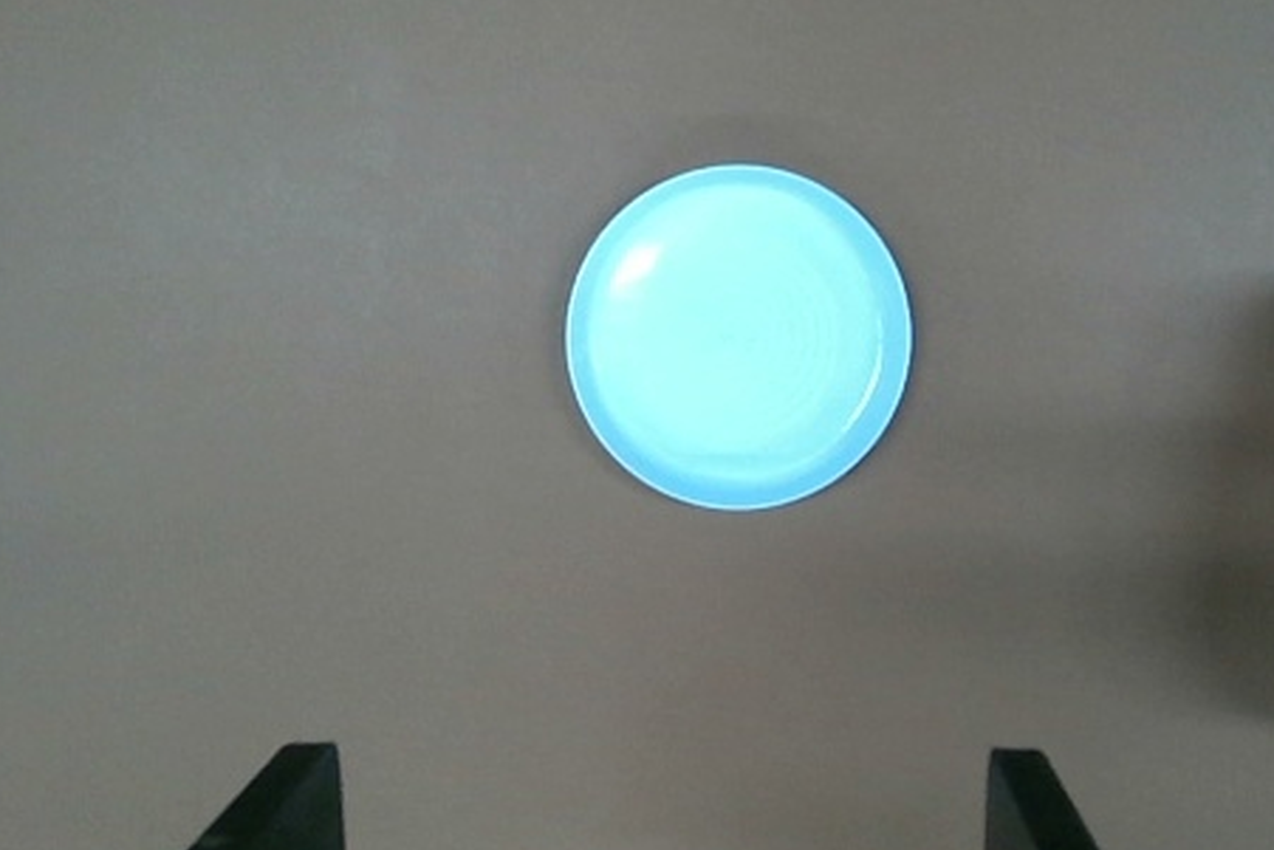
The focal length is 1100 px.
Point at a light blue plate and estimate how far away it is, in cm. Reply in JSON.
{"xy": [738, 314], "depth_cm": 60.2}
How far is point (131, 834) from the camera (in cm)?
63.3
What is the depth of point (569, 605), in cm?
62.1
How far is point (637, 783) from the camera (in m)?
0.63
